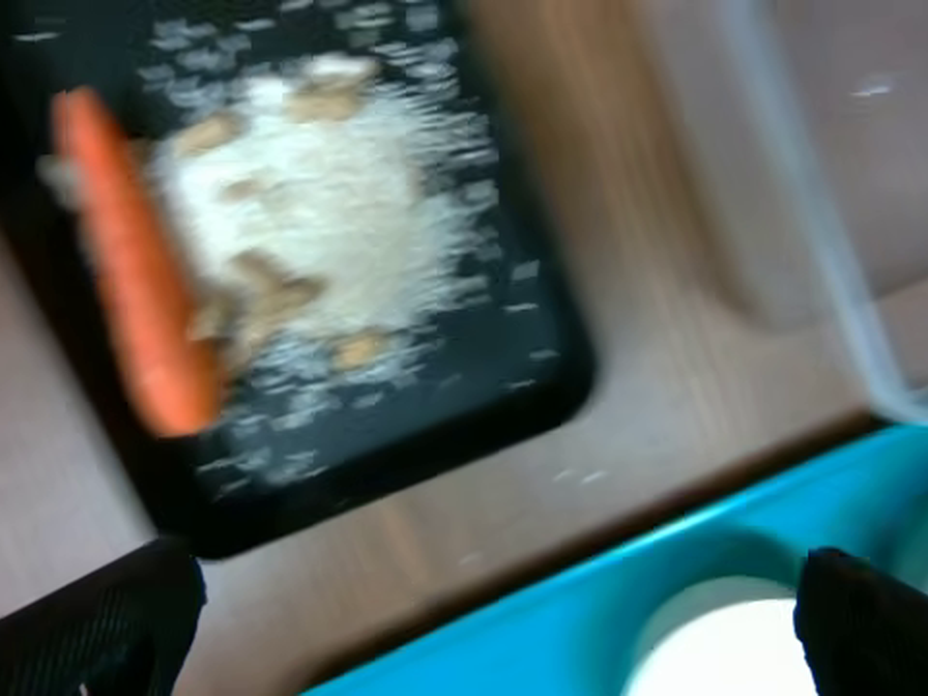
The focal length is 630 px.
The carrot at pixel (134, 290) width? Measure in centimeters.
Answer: about 3.0 cm
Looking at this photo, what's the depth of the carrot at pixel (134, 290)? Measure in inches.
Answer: about 9.2 in
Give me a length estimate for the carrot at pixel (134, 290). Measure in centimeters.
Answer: about 13.7 cm
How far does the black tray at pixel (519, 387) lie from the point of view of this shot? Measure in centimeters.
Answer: about 27.0 cm
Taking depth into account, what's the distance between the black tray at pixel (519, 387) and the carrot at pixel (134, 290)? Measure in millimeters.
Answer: about 155 mm
